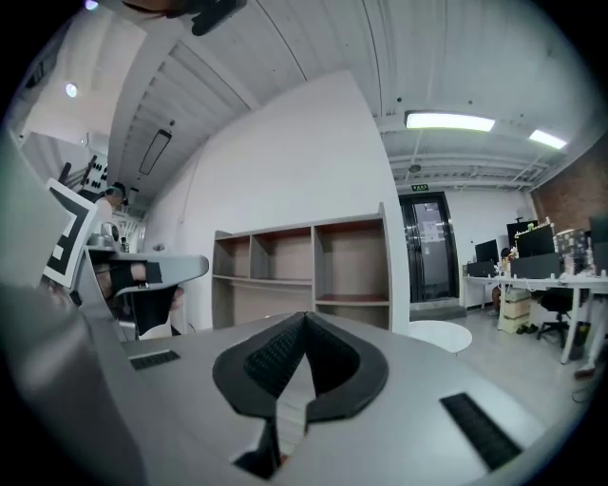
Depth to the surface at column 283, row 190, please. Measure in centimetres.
78.6 cm
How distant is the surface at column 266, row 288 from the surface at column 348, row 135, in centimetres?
95.9 cm
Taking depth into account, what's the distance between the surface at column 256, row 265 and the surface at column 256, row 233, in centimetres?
15.0 cm
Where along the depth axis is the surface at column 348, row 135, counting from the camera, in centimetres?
68.9 cm
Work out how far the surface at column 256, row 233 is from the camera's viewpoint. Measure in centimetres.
65.0 cm
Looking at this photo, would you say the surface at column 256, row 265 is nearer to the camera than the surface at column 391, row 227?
no
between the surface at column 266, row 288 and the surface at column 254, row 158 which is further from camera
the surface at column 254, row 158
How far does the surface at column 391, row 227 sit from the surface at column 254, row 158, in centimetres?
102.5 cm
